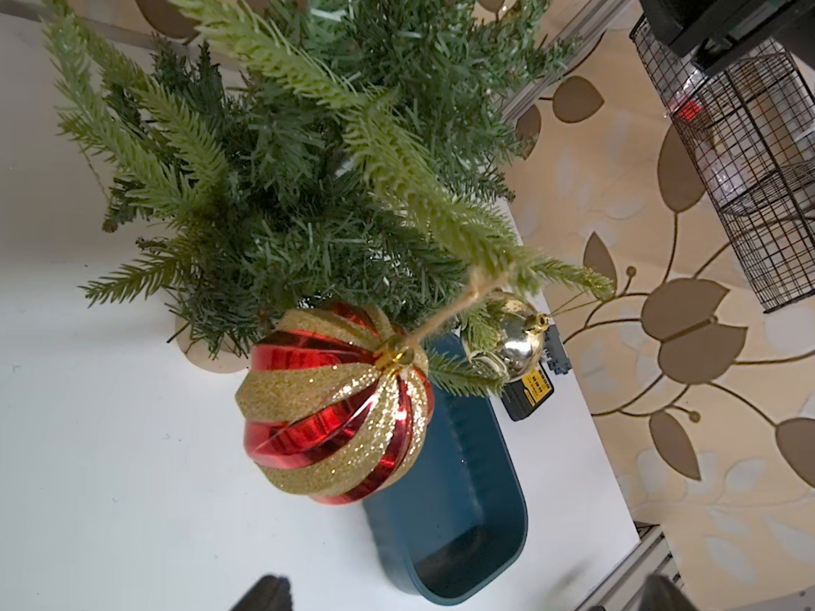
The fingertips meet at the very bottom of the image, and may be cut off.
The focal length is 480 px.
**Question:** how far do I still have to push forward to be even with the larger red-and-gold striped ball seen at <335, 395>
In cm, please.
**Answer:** 7.4 cm forward.

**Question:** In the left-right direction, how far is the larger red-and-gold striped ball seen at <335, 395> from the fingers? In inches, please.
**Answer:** For the larger red-and-gold striped ball seen at <335, 395>: 1.7 in to the left.

